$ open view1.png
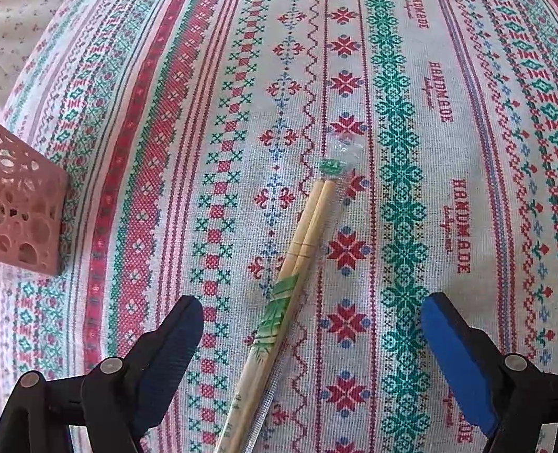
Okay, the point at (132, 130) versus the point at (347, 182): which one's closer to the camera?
point at (347, 182)
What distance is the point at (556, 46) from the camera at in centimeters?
12.5
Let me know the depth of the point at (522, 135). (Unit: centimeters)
11.7
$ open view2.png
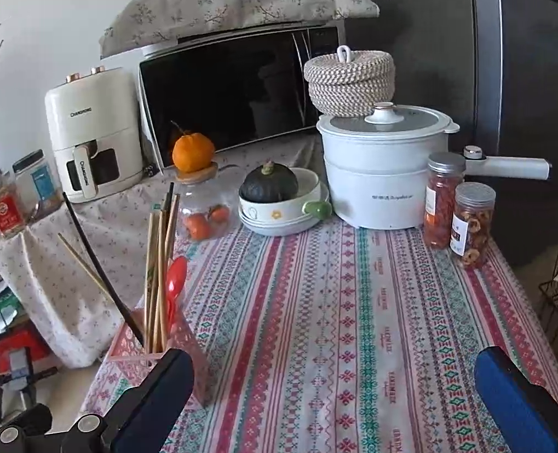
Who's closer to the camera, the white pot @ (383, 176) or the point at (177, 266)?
point at (177, 266)
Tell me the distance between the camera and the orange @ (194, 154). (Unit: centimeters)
58.8
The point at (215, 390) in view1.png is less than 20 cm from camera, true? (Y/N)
Y.
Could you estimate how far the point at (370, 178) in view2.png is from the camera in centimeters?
49.9
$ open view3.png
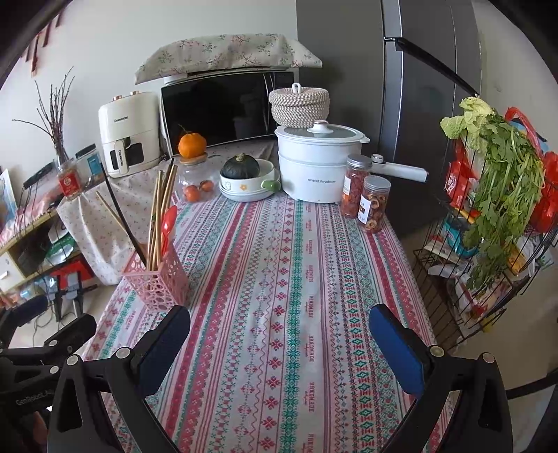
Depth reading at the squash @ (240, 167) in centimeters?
51.8
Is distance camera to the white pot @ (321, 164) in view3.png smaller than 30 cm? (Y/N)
N.
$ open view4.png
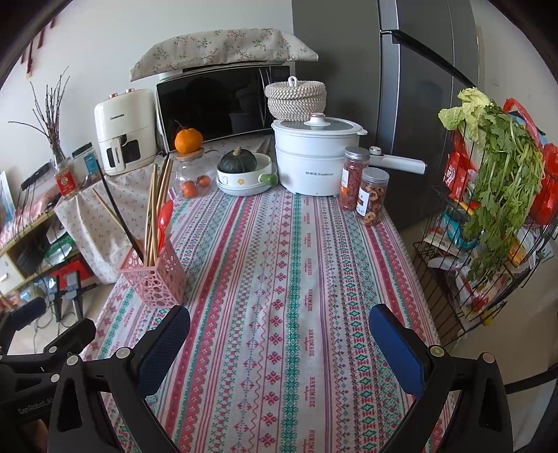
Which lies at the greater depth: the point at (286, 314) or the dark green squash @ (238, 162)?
dark green squash @ (238, 162)
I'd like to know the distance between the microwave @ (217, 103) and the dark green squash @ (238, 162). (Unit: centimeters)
25.6
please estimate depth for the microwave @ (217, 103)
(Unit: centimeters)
54.9
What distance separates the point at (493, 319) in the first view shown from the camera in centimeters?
10.2
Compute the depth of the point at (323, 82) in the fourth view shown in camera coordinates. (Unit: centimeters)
65.9
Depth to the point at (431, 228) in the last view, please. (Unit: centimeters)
49.3
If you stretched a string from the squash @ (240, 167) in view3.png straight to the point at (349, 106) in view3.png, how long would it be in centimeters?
47.4
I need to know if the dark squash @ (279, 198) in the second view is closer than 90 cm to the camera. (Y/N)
Y.
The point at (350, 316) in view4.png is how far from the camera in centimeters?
29.1
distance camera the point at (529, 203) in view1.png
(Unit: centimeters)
10.9
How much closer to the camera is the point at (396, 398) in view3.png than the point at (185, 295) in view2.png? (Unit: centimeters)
31.7
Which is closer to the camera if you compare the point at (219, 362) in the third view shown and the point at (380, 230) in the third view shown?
point at (219, 362) in the third view shown
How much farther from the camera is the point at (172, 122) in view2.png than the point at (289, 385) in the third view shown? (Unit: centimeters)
43.3
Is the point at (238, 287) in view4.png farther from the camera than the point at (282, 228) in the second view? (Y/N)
N.
